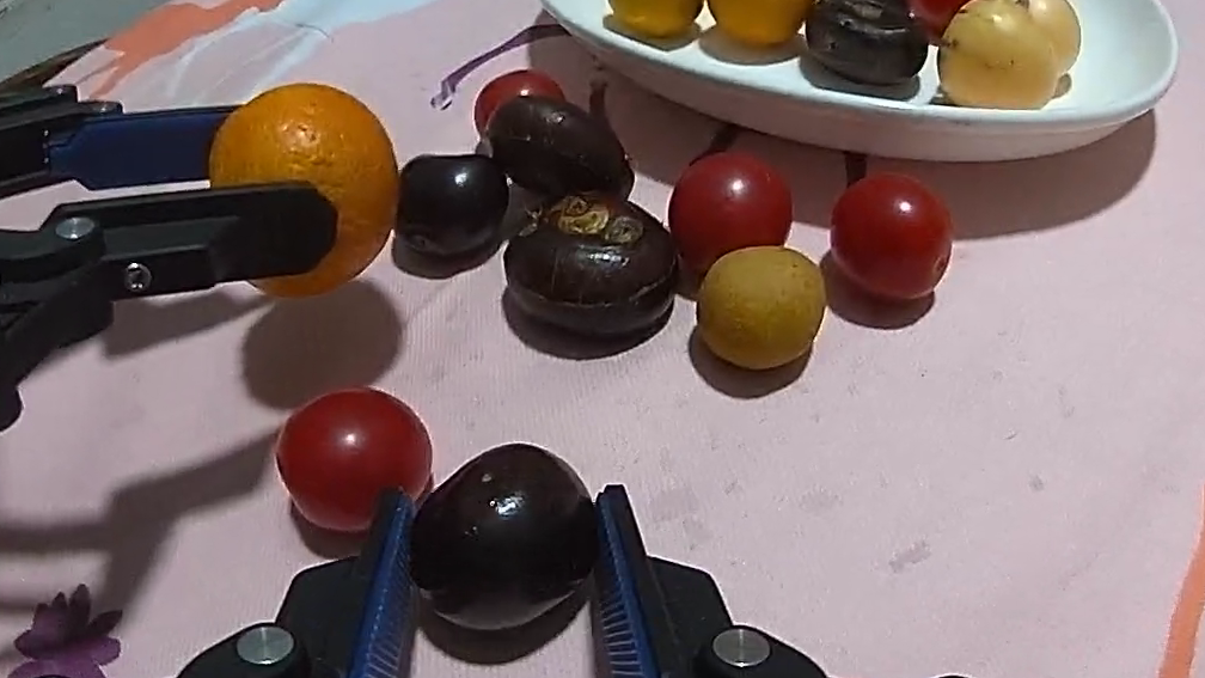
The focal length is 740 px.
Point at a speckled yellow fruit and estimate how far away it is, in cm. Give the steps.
Position in the image: (763, 298)
Opposite edges: (761, 246), (761, 370)
Apparent span = 370 - 246 = 124 px
True span ≈ 2.6 cm
Distance from the camera = focal length · true span / apparent span = 740 · 2.6 / 124 = 15.5 cm
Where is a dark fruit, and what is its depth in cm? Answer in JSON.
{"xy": [503, 541], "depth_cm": 10.9}
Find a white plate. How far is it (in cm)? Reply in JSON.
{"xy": [710, 77], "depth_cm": 17.8}
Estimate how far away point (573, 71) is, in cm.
25.9
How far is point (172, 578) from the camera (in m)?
0.14
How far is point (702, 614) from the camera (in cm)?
8.7
